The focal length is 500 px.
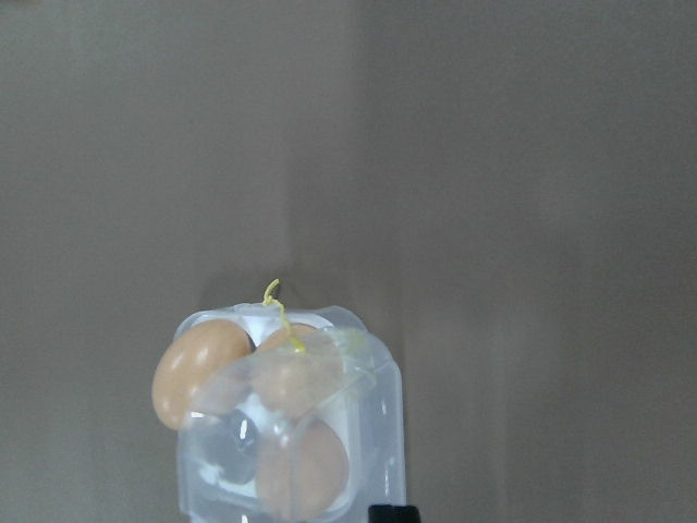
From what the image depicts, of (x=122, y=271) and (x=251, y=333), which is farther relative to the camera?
(x=122, y=271)

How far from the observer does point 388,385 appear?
24.7 centimetres

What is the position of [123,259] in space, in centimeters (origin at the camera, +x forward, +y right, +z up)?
(32.6, -14.6, 0.0)

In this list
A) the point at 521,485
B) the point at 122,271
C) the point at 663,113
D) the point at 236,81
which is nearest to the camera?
the point at 663,113

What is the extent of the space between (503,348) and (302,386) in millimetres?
96

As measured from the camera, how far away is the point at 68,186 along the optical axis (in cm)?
33.9

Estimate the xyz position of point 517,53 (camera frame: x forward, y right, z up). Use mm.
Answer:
(219, 73, 90)

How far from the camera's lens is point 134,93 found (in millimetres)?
307

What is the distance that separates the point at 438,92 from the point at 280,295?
13.4cm

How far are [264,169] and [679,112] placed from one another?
0.19m

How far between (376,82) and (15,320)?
32.4 centimetres

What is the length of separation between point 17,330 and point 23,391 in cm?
4.8

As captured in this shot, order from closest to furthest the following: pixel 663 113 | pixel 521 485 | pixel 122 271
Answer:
pixel 663 113, pixel 521 485, pixel 122 271

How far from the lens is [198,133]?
29.1 centimetres

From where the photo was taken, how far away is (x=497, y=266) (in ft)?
0.76

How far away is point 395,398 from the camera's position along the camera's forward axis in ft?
0.82

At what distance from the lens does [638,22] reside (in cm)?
20.0

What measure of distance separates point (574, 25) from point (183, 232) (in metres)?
0.23

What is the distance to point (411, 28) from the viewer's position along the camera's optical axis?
0.775 feet

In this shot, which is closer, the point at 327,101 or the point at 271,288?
the point at 327,101

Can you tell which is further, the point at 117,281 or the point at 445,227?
the point at 117,281

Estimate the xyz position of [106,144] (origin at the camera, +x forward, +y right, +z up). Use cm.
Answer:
(32.1, -15.5, 7.4)

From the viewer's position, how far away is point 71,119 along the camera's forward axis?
1.087 feet
